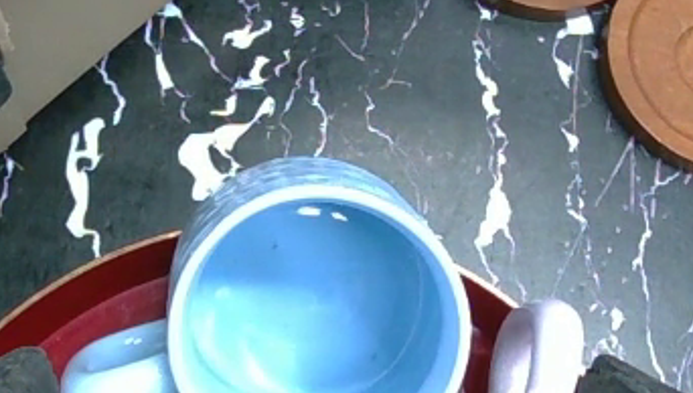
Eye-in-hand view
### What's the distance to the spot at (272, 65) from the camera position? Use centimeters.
39.4

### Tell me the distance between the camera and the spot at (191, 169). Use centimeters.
37.4

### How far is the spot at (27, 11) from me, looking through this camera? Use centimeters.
28.0

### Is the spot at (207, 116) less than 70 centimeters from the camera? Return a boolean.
True

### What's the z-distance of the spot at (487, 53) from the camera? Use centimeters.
41.1

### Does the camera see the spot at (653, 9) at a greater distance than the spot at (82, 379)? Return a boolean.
True

